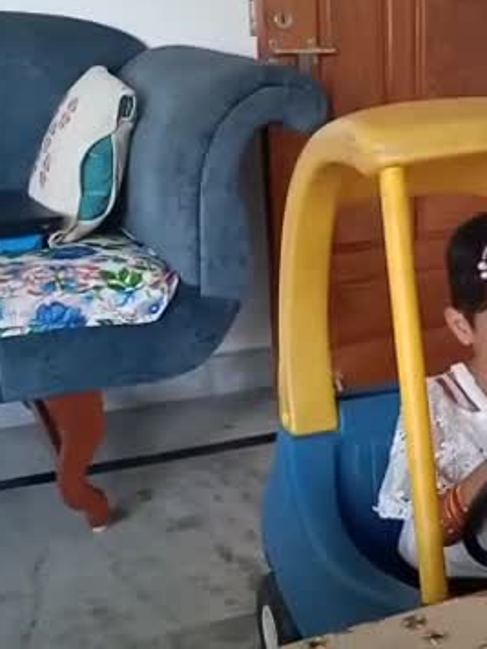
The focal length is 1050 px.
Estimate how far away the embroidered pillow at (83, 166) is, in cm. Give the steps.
Opposite edges: (109, 71), (50, 246)
Actual span ≈ 35.3 cm
Span in the image = sqrt((109 - 50)^2 + (246 - 71)^2) = 185 px
Distance from the camera = focal length * actual span / span in the image = 1050 * 35.3 / 185 = 200.4 cm
